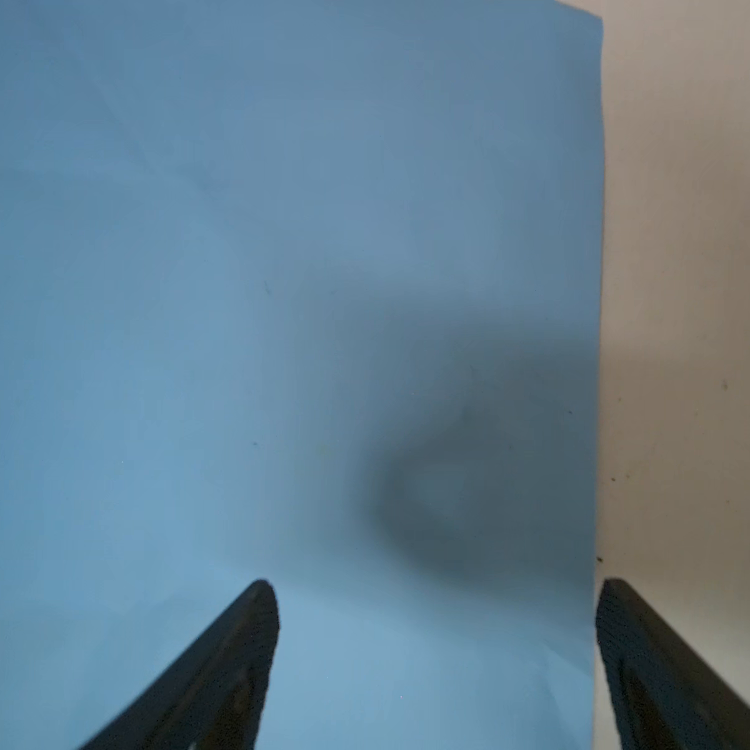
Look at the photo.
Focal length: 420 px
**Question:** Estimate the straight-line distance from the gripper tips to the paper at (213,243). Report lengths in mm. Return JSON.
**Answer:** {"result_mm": 122}

